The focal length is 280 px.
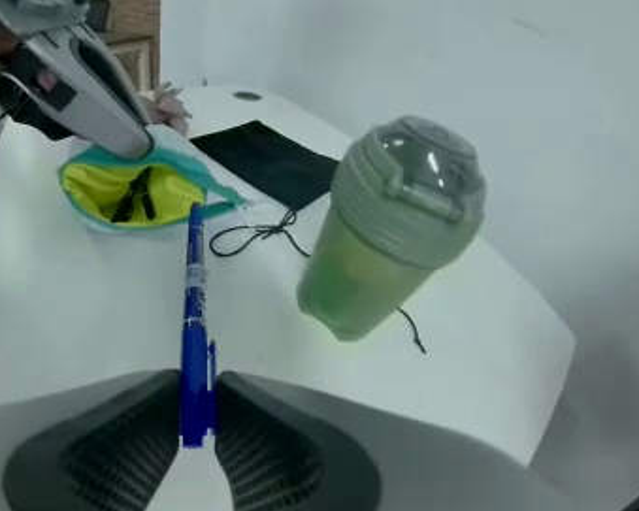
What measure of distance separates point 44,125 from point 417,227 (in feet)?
0.848

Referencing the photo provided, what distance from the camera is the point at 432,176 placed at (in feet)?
0.461

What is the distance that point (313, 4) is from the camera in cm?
52.4

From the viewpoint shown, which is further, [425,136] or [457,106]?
[457,106]

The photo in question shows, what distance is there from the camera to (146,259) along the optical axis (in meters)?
0.212

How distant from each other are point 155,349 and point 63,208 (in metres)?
0.191

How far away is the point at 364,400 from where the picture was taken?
0.680ft

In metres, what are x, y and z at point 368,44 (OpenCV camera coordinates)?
(0.122, -0.395, 0.496)

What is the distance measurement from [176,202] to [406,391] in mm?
229

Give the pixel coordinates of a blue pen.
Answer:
(193,317)

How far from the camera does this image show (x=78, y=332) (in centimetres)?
14.9

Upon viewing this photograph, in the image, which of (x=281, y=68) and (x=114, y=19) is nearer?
(x=281, y=68)

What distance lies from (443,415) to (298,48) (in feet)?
2.393

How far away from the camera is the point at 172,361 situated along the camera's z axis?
0.560 ft

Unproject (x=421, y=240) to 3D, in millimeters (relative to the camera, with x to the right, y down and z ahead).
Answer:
(50, -7, 147)

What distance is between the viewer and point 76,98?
0.104 meters

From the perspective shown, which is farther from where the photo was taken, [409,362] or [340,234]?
[409,362]

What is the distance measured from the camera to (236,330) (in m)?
0.205
